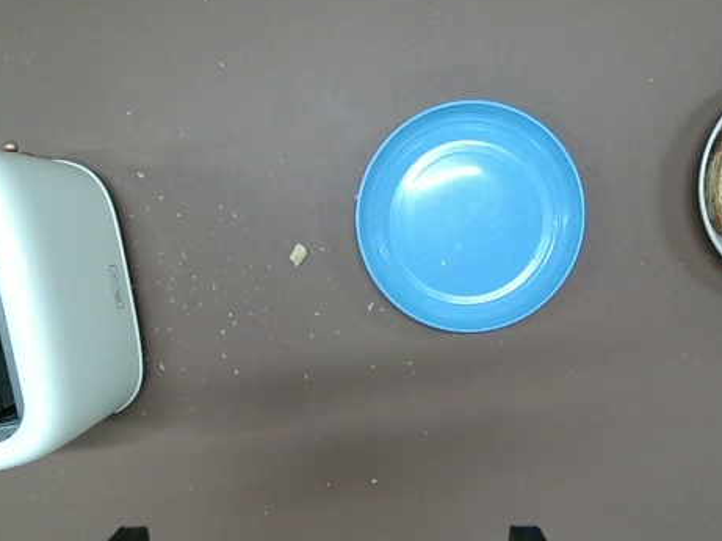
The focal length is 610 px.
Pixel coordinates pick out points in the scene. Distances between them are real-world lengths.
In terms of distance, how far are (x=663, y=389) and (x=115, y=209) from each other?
535 mm

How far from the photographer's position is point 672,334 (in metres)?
0.557

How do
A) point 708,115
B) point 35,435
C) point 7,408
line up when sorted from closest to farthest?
point 35,435
point 7,408
point 708,115

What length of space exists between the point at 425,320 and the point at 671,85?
0.302 m

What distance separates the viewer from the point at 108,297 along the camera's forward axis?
0.505m

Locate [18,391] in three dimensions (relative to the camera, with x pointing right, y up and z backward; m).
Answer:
(-0.231, -0.081, -0.405)

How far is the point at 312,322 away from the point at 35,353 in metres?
0.234

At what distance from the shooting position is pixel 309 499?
573 mm

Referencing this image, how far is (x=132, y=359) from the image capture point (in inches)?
21.03

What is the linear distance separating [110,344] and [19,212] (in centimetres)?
13.2

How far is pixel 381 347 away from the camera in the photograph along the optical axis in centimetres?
56.2

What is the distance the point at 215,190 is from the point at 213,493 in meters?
0.287

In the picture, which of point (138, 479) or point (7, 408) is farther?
point (138, 479)

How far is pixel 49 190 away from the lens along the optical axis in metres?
0.447

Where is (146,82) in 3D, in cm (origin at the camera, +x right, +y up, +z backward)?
(-18.9, 16.5, -54.8)

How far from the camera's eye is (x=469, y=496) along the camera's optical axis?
570mm

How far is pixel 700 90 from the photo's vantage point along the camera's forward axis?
1.781ft

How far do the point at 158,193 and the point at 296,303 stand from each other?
158 millimetres

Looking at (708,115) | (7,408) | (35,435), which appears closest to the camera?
(35,435)

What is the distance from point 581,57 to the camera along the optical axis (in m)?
0.542

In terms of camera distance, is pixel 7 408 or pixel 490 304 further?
pixel 490 304

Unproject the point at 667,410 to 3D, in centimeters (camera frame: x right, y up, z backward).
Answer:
(29.1, -13.2, -56.1)

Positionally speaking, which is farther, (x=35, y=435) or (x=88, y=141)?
(x=88, y=141)
